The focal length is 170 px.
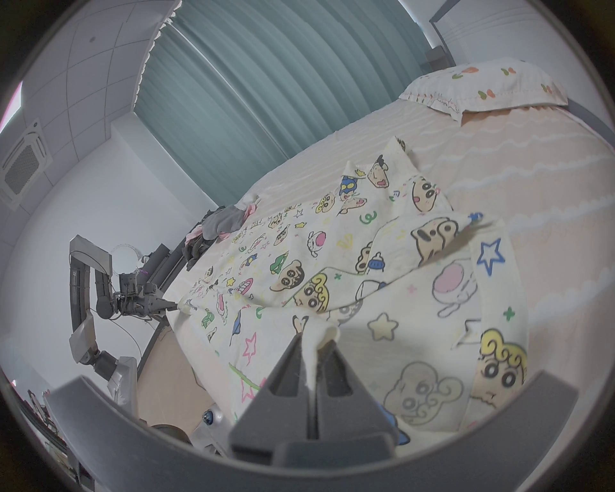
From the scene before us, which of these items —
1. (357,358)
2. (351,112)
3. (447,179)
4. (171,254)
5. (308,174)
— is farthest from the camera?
(171,254)

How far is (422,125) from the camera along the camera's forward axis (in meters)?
0.305

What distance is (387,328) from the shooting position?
0.113 metres

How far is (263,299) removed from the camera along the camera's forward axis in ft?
0.692

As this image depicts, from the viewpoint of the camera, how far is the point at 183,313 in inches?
16.12

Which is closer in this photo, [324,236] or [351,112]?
[324,236]

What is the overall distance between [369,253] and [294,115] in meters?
1.657

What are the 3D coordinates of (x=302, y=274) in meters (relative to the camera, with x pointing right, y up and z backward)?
(-0.006, -0.038, -0.218)

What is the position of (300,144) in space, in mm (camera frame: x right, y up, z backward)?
(-64, 1003, -1488)

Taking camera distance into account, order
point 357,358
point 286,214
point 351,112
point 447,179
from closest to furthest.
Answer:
point 357,358 → point 447,179 → point 286,214 → point 351,112

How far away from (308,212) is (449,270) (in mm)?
267

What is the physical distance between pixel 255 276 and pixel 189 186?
9.261 feet

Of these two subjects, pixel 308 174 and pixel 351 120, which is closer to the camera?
pixel 308 174

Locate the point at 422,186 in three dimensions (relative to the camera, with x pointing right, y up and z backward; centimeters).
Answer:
(13.6, 7.0, -16.4)

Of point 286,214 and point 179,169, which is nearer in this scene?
point 286,214

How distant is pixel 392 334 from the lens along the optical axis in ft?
0.352

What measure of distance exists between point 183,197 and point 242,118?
1.587 metres

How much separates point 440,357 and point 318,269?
14.3 cm

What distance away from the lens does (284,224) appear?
0.370 meters

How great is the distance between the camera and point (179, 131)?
1.626 metres

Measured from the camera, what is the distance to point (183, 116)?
1436mm

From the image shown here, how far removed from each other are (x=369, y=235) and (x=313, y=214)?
0.150 m

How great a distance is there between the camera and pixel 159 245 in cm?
195.2
